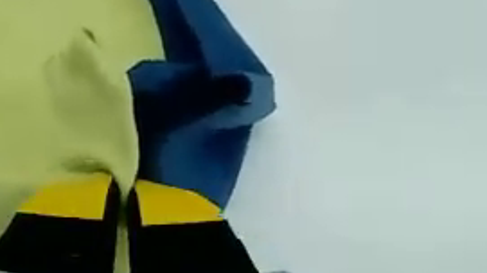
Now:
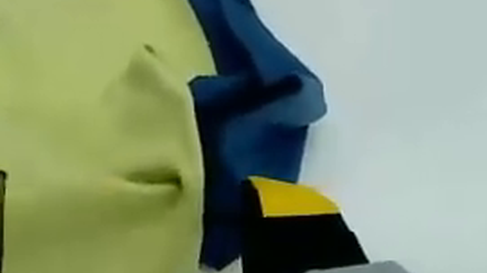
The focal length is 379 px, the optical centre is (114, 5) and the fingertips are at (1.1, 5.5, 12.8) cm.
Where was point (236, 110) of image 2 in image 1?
[179, 102]
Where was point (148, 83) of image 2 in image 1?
[85, 71]
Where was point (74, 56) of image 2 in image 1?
[13, 30]
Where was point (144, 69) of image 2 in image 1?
[82, 55]
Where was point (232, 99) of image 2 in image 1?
[175, 90]
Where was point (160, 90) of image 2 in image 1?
[97, 80]
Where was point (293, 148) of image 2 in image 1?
[237, 144]
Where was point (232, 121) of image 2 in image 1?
[174, 113]
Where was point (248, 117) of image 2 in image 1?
[192, 110]
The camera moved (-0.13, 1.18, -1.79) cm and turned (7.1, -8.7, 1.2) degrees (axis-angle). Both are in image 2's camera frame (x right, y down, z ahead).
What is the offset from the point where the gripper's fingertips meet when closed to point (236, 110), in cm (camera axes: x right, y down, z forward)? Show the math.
Same point in image 1: (179, 102)
Lens distortion: noticeable, but triangulation still works here
With the camera's turn undone = (179, 102) rotated by (-7.1, 8.7, -1.2) degrees = (247, 157)
Disparity in y = 157 - 110 = 47 px
Pixels from centre = 157 - 5 = 152 px
Depth = (focal length * move down - pixels from centre * move ahead) / disparity = (379 * 1.18 - 152 * (-1.79)) / 47 = (447.22 - (-272.08)) / 47 = 719.3 / 47 = 15.3 cm
Right of the camera: about 5.2 cm
Down from the camera: about 4.5 cm
Offset = (right, down, depth) - fingertips = (5.2, 4.5, 15.3) - (1.1, 5.5, 12.8) = (4.1, -1.0, 2.5) cm
Between the fingers? no
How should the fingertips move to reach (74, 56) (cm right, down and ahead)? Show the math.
Same point in image 1: (13, 30)
Lens distortion: small
With the camera's turn undone = (13, 30) rotated by (-7.1, 8.7, -1.2) degrees = (73, 78)
Disparity in y = 78 - 56 = 22 px
Pixels from centre = 78 - 5 = 73 px
Depth = (focal length * move down - pixels from centre * move ahead) / disparity = (379 * 1.18 - 73 * (-1.79)) / 22 = (447.22 - (-130.67)) / 22 = 577.89 / 22 = 26.3 cm
Right of the camera = (x - centre x) * depth / focal length = (74 - 114) * 26.3 / 379 = -2.8 cm
Down from the camera = (y - centre y) * depth / focal length = (56 - 5) * 26.3 / 379 = 3.5 cm
Offset = (right, down, depth) - fingertips = (-2.8, 3.5, 26.3) - (1.1, 5.5, 12.8) = (-3.9, -2.0, 13.5) cm
Between the fingers? no
